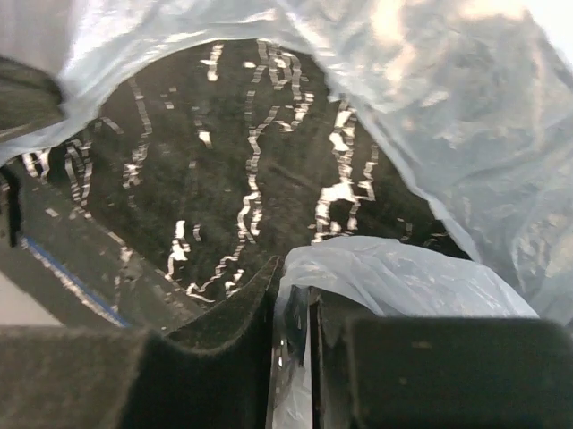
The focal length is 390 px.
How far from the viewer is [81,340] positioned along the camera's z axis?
34 millimetres

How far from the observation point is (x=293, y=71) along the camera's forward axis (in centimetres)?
15.7

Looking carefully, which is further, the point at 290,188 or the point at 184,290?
the point at 184,290

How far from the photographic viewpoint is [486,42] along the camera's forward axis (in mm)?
118

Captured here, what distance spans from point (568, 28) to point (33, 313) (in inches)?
16.65

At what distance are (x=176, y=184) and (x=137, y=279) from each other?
8.6 centimetres

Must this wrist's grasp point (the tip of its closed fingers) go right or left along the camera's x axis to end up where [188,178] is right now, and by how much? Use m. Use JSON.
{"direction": "left", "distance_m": 0.054}

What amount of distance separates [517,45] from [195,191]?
15.6 centimetres

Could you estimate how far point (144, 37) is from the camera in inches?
6.21

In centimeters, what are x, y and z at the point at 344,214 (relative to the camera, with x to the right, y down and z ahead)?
(2.5, 0.0, 16.4)

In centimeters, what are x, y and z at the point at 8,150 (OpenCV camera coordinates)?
(-10.7, -2.5, 15.7)

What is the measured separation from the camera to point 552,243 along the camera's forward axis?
11.9 cm

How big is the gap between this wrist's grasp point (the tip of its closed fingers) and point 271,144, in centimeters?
5.6

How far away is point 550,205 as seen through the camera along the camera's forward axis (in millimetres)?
118

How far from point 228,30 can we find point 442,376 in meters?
0.168

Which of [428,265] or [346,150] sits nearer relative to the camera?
[428,265]

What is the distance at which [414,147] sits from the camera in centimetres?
13.9

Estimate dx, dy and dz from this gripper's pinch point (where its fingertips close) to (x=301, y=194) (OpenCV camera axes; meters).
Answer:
(0.004, -0.028, 0.023)

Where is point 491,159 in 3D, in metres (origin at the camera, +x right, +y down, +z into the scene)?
(0.069, -0.018, 0.125)

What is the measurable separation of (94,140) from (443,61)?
0.200 metres

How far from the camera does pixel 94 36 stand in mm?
148

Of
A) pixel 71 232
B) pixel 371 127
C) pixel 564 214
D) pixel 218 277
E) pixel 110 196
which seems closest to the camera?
pixel 564 214

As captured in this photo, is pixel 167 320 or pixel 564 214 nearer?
pixel 564 214

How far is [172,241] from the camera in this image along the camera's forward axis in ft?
0.752

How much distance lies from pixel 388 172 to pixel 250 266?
9.1 centimetres

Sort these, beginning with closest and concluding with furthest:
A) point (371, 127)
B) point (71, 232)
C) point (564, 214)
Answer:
point (564, 214) < point (371, 127) < point (71, 232)

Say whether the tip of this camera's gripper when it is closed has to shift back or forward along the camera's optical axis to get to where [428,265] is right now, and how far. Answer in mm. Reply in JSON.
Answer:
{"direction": "back", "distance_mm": 28}
